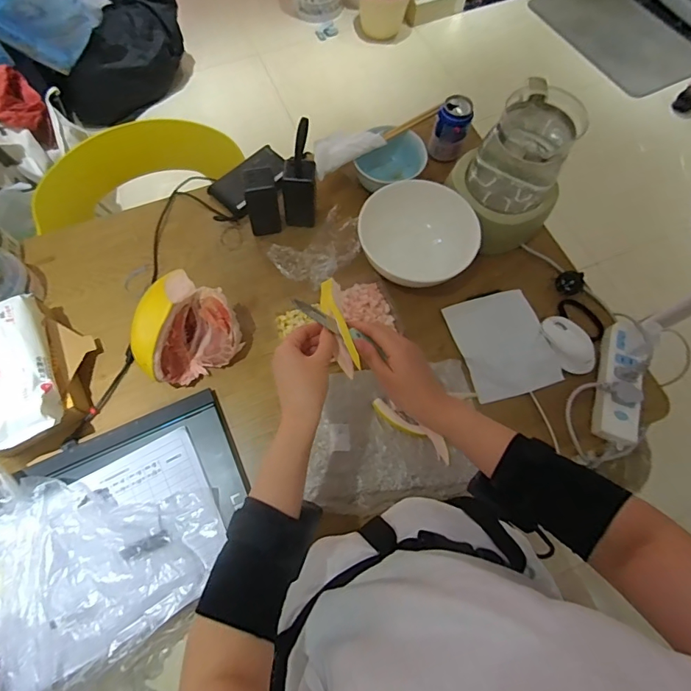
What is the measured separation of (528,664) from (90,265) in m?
0.814

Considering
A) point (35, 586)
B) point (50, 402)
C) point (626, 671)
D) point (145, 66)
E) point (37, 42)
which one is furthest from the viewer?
point (145, 66)

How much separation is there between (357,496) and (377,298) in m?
0.308

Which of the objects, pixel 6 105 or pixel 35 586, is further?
pixel 6 105

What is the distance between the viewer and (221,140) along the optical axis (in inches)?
34.83

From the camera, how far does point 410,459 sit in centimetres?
67.9

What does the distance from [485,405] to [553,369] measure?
0.422 ft

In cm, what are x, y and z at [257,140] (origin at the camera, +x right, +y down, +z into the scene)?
(-41.9, -97.9, 195.5)

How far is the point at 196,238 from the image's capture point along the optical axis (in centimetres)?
77.5

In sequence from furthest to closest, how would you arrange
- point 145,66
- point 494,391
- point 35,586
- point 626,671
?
point 145,66
point 494,391
point 35,586
point 626,671

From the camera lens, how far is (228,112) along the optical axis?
1.916m

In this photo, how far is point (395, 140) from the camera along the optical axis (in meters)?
0.803

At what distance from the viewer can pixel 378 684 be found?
10.84 inches

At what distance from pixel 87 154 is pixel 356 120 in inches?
57.44

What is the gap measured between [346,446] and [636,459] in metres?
0.872

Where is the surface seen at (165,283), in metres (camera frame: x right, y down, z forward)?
(-0.250, -0.087, 0.574)

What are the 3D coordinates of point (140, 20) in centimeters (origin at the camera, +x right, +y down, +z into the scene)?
(-83.1, -132.5, 158.2)

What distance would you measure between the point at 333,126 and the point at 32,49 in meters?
1.231

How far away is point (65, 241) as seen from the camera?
29.76 inches

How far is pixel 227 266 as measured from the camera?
76.5 centimetres

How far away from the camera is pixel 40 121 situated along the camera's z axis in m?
1.051

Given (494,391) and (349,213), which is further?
(349,213)

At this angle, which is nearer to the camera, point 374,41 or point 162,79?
point 162,79
